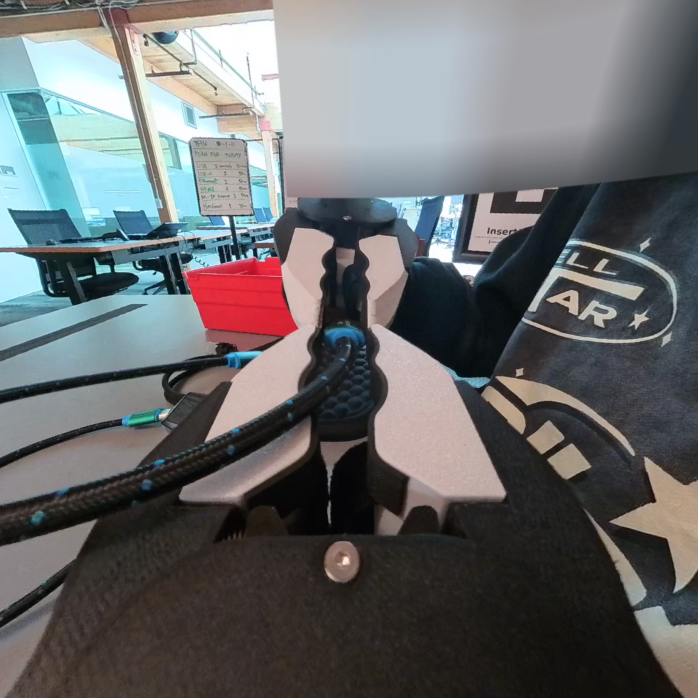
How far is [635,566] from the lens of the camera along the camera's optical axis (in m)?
0.126

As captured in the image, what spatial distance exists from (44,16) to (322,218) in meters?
6.054

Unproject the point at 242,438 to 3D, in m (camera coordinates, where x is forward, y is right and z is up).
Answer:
(0.069, -0.024, -0.021)

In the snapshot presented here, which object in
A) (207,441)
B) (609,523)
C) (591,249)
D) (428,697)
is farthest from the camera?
(591,249)

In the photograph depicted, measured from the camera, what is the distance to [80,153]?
439.4cm

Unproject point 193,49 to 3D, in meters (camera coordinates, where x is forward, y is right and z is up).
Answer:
(4.329, -2.213, 4.232)

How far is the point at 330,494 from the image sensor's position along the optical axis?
0.701ft

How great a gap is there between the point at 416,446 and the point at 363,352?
1.018 ft

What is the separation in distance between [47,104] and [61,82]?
36.5cm

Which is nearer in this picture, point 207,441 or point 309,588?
point 309,588

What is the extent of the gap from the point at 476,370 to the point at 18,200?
6.249m

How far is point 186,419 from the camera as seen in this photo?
8.1 cm

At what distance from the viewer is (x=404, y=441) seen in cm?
7.4

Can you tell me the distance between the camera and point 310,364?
0.101 m

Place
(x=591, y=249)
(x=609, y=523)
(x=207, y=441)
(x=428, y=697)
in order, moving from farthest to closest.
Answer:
(x=591, y=249), (x=609, y=523), (x=207, y=441), (x=428, y=697)

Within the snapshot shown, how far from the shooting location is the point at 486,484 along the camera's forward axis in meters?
0.065

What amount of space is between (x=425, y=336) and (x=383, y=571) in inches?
11.95

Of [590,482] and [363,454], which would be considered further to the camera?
[363,454]

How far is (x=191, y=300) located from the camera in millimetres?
764

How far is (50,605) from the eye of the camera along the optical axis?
0.156 metres

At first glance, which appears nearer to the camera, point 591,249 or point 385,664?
point 385,664

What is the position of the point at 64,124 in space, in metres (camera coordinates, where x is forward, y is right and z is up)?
(4.188, -3.930, 3.090)

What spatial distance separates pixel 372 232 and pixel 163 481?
194mm
